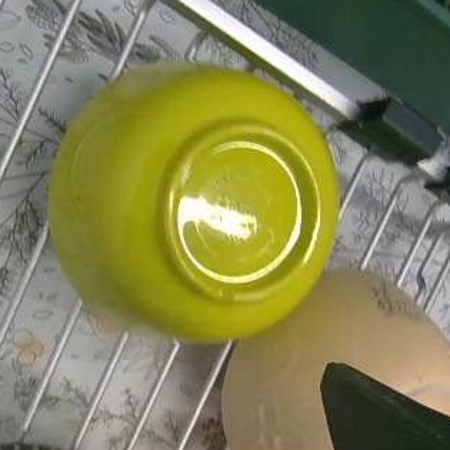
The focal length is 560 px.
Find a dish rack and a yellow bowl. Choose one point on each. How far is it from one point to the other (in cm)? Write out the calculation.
Dish rack: pixel (436, 246), depth ≈ 31.1 cm
Yellow bowl: pixel (195, 206), depth ≈ 17.7 cm
Gap in the image plane ≈ 14.3 cm
Depth gap = 31.1 - 17.7 = 13.4 cm
Total distance = sqrt(gap in the image plane^2 + depth gap^2) = sqrt(14.3^2 + 13.4^2) = 19.6 cm
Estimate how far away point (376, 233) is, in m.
0.262
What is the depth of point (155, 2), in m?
0.252
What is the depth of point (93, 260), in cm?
18.9
